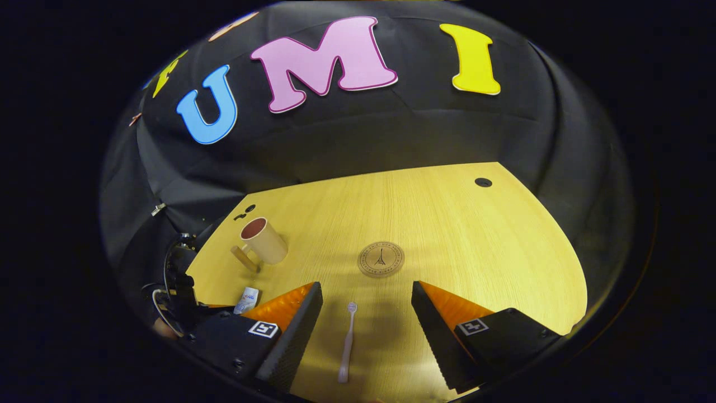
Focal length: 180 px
From the lens, point (371,73) is about 329 millimeters away.
Compared with point (419,337), point (484,285) is farther from the lens by 33 millimeters.
Measured from the camera, point (434,142) is 487 millimeters away.
The scene depth at point (496,136) is 418 millimeters.
In this image, the depth of point (347,313) is roughly 244 millimeters.
Along the camera's viewing axis, point (439,132) is 456 millimeters out.
Taking depth into account, point (496,136) and point (371,73) are 445 millimeters apart.
